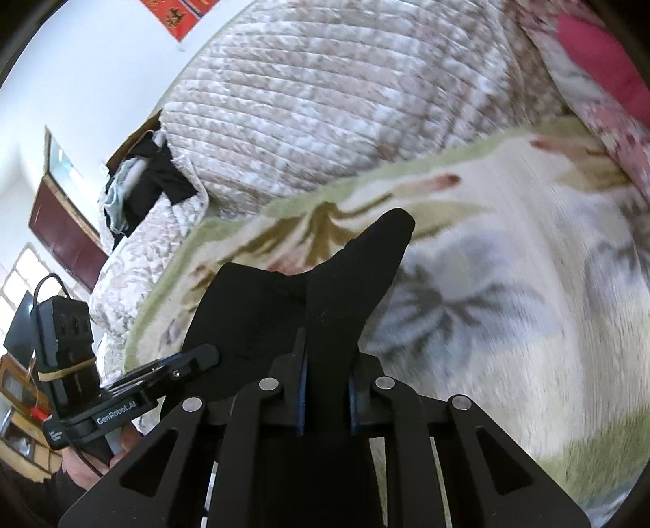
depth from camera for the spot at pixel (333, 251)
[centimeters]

34.7 centimeters

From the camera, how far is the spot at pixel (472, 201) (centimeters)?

23.9 centimeters

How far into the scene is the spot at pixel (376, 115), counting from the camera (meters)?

0.370 meters

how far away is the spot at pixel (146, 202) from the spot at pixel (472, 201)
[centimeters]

75.3 centimeters

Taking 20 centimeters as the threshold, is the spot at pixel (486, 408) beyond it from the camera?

No

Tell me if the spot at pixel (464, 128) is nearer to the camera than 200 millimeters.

No

